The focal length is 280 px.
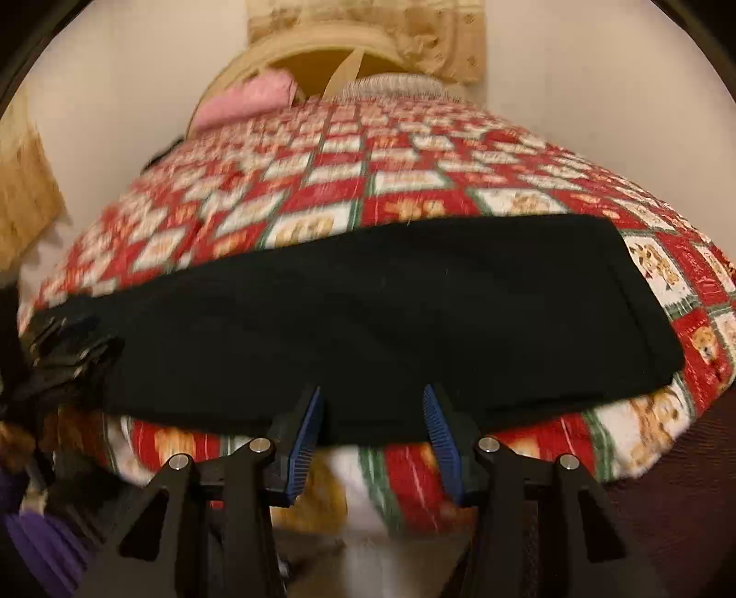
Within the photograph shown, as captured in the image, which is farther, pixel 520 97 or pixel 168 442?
pixel 520 97

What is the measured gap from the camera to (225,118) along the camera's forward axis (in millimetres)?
1081

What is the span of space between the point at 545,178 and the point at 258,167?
20.29 inches

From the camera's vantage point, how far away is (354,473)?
111mm

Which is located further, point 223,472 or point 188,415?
point 188,415

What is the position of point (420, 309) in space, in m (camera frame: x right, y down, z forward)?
(0.026, -0.004, 0.147)

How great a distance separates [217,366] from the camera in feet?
0.508

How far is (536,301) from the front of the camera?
5.35 inches

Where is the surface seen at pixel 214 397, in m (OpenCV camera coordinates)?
(-0.093, 0.048, 0.144)

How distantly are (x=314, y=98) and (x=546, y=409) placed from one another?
1907 millimetres

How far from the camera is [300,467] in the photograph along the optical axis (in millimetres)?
75

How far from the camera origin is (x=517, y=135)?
57.3cm

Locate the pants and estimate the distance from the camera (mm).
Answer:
(369, 312), 154 mm

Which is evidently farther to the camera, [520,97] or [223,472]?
[520,97]

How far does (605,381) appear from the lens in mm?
104

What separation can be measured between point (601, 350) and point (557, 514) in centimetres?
10.5

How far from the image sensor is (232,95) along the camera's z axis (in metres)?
1.050

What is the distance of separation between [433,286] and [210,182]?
0.555m
